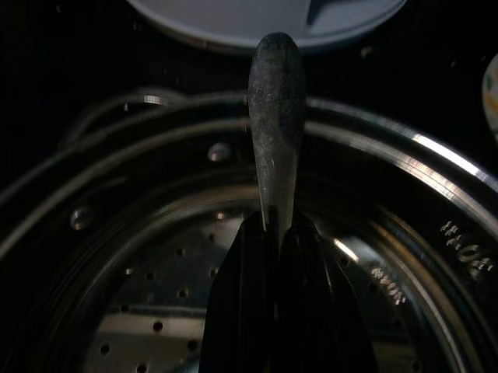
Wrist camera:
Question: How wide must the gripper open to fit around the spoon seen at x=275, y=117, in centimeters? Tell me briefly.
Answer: About 1.7 centimetres, judging by the image.

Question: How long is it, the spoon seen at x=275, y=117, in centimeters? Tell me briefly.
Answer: Probably 6.9 centimetres.

